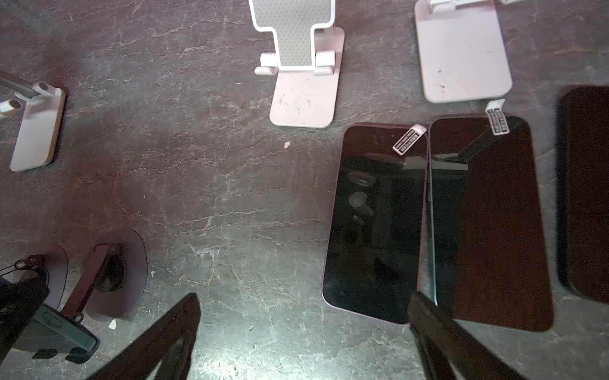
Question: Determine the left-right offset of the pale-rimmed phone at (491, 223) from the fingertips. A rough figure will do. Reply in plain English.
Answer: The left/right displacement of the pale-rimmed phone at (491, 223) relative to the tool tip is 6 in to the right.

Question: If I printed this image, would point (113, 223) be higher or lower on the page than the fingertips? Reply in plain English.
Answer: Point (113, 223) is higher in the image.

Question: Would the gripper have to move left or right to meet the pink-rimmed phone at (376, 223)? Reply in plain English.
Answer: With respect to the fingers, the pink-rimmed phone at (376, 223) is located on the right.

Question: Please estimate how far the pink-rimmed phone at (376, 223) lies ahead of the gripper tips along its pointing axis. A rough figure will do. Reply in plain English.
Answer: In the gripper's forward direction, the gap from the tips to the pink-rimmed phone at (376, 223) measures 3 in.

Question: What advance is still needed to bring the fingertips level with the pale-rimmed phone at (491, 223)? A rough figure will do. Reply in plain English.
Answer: The axial distance from the jaws to the pale-rimmed phone at (491, 223) is 3 in.

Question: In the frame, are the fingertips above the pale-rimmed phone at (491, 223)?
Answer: No.

